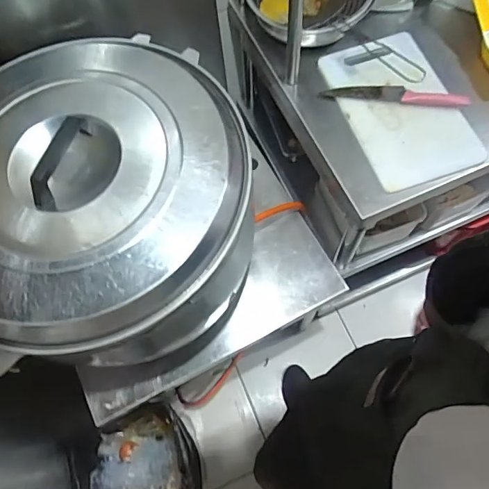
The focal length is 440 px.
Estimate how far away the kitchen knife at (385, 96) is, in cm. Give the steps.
Edges: (326, 90), (470, 100)
True span across the view ≈ 27.4 cm
Span in the image = √((470 - 326)² + (100 - 90)²) = 144 px
Distance = focal length × true span / span in the image = 440 × 27.4 / 144 = 83.7 cm
